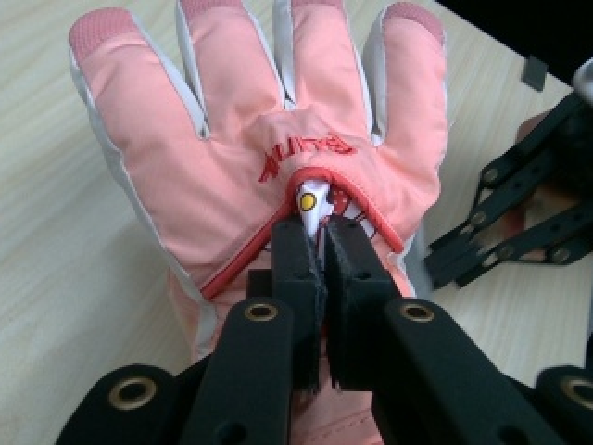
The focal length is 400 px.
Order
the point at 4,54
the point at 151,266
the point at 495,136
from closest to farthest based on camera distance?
1. the point at 151,266
2. the point at 4,54
3. the point at 495,136

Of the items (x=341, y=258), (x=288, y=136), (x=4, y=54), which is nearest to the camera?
(x=341, y=258)

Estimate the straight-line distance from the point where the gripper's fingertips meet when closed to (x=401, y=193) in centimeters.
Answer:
3.5

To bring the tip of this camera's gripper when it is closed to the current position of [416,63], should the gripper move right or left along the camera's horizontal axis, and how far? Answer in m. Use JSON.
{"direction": "right", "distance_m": 0.034}

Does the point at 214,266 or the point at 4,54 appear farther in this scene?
the point at 4,54

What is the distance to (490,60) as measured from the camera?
0.379 metres

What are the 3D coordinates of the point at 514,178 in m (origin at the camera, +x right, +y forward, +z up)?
(0.107, 0.202, 0.021)

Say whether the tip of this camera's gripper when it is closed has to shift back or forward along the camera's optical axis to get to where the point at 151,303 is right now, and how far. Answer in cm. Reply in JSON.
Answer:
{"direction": "forward", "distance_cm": 7.1}

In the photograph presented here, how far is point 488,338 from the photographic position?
0.772 ft

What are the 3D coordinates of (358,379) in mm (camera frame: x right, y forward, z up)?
(12, 79, -31)

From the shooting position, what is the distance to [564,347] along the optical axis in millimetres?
249

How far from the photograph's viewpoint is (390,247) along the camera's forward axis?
0.380 ft

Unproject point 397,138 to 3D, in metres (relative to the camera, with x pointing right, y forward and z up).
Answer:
(0.032, 0.131, 0.027)

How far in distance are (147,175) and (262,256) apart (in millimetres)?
37

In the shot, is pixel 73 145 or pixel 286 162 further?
pixel 73 145

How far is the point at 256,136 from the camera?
0.109 m

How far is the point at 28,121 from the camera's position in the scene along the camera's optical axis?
20.9 centimetres

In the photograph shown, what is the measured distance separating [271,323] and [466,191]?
0.256 meters

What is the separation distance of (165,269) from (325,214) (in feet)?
0.386

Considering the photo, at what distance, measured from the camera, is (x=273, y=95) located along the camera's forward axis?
0.116 meters

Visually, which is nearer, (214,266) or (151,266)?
(214,266)

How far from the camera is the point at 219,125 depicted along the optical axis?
0.371ft

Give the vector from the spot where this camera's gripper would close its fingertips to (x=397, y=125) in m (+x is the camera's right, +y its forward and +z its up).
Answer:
(0.028, 0.017, 0.039)

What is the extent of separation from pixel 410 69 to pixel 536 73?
13.43 inches

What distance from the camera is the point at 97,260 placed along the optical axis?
0.612ft

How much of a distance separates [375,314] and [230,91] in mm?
73

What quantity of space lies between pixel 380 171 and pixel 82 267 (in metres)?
0.143
